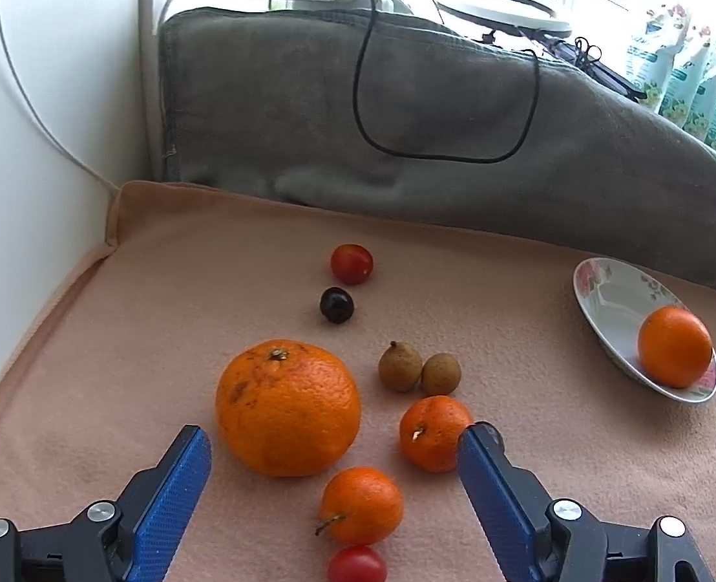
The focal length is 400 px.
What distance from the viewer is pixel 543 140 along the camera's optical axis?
12.44 inches

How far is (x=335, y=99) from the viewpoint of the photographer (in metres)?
0.31

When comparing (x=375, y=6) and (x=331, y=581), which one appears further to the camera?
(x=375, y=6)

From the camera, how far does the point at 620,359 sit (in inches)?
9.58

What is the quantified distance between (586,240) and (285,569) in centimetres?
40.2

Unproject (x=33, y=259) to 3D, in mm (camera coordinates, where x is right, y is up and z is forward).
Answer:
(-229, 28, 212)

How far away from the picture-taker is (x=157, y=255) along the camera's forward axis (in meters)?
0.31

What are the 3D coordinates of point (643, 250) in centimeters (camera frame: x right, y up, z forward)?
(34.0, 5.5, 38.1)

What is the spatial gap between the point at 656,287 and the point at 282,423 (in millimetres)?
404

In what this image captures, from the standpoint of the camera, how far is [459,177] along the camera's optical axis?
339 mm

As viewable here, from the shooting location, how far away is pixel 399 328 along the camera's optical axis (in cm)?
28.3

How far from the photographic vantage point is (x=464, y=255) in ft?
1.20

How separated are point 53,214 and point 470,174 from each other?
345 mm

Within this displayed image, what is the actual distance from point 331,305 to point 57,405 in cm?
19.4

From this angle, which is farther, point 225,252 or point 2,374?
point 225,252

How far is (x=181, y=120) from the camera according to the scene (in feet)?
1.08

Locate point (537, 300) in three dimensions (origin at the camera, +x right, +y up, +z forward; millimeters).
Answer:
(161, -6, 330)

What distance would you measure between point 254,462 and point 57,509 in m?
0.11

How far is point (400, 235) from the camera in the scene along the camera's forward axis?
1.223 ft

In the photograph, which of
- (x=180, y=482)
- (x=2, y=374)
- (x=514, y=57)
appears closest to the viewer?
(x=180, y=482)

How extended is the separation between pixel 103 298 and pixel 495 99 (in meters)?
0.36

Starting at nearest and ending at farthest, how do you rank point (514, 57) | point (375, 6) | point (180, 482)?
point (180, 482), point (375, 6), point (514, 57)

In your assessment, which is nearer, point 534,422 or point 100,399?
point 100,399
